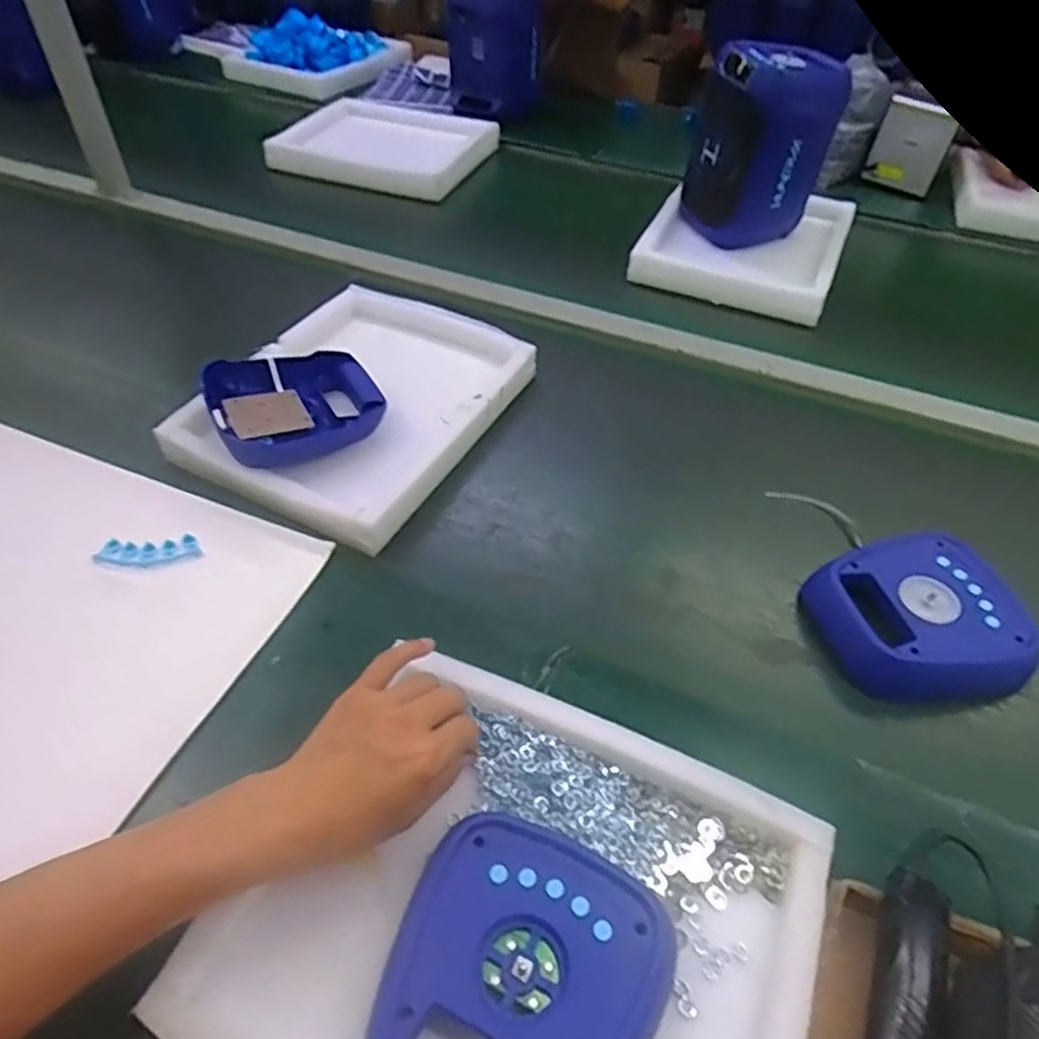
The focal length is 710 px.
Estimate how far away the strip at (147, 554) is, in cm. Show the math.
Edges: (92, 557), (202, 549)
Physical size ≈ 10.7 cm
Apparent size = √((202 - 92)² + (557 - 549)²) = 110 px
Distance from the camera = focal length · physical size / apparent size = 710 · 10.7 / 110 = 69.1 cm
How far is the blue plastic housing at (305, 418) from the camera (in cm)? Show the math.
Edges: (211, 417), (385, 401)
Physical size ≈ 19.5 cm
Apparent size = √((385 - 211)² + (417 - 401)²) = 175 px
Distance from the camera = focal length · physical size / apparent size = 710 · 19.5 / 175 = 79.1 cm
